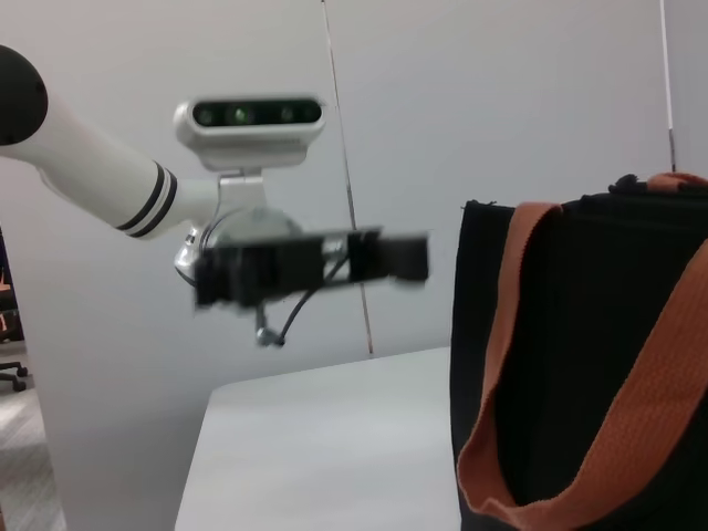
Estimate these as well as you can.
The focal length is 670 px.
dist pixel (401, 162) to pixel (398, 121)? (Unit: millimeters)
roughly 49 mm
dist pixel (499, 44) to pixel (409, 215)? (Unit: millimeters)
roughly 235 mm
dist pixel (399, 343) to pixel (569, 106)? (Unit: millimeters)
roughly 371 mm
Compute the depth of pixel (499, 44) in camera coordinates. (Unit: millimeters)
roughly 830 mm
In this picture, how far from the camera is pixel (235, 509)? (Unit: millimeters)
roughly 508 mm
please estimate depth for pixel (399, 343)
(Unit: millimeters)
roughly 858 mm
